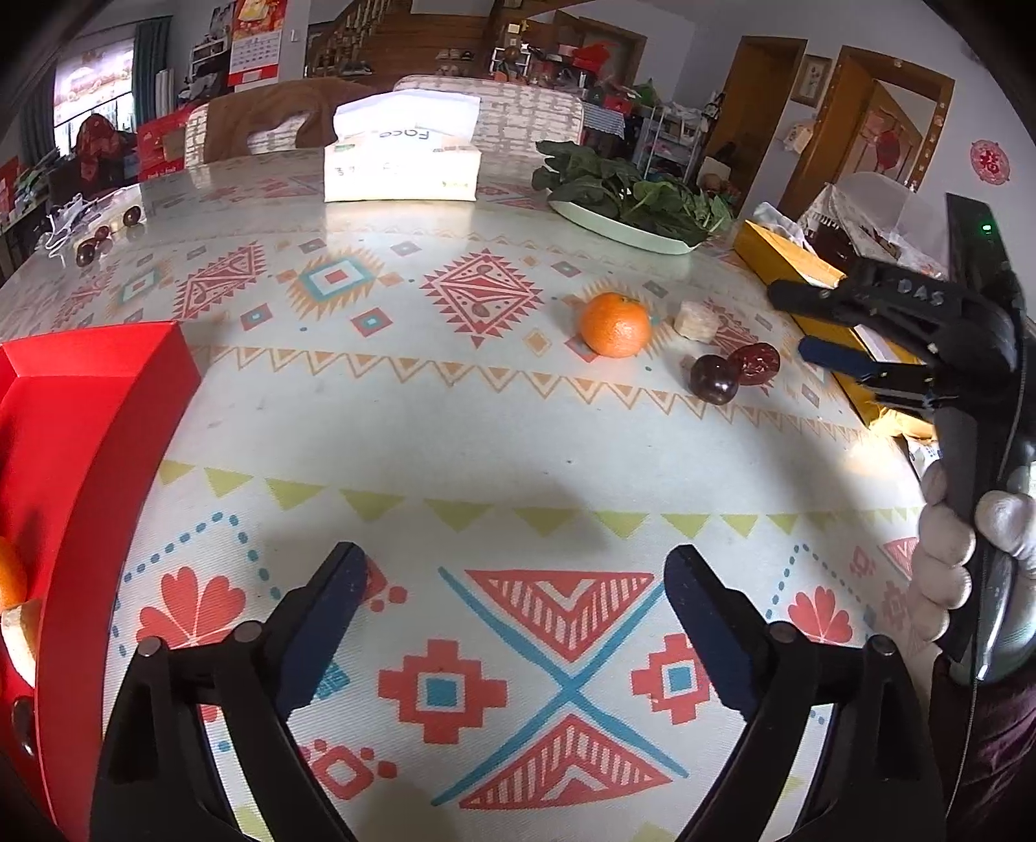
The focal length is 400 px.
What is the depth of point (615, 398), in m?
0.187
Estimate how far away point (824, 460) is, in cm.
19.5
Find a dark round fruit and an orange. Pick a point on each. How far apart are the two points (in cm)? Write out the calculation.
Dark round fruit: pixel (713, 375), depth ≈ 18.7 cm
Orange: pixel (613, 322), depth ≈ 18.6 cm
Gap in the image plane ≈ 6.0 cm
Depth gap = 18.7 - 18.6 = 0.1 cm
Distance = sqrt(gap in the image plane^2 + depth gap^2) = sqrt(6.0^2 + 0.1^2) = 6.0 cm
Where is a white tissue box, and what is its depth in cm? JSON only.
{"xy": [405, 162], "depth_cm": 27.1}
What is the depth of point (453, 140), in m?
0.283
